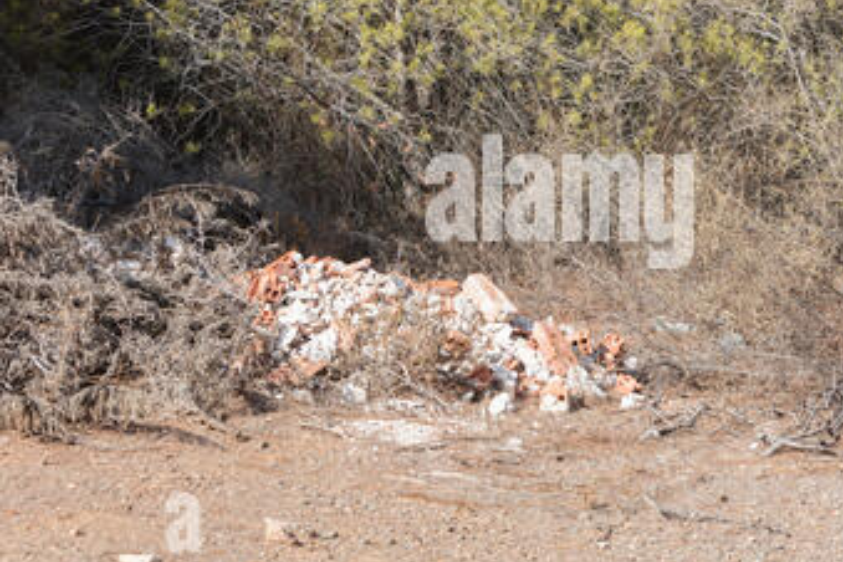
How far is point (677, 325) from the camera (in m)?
16.06
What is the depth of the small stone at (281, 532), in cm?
1050.8
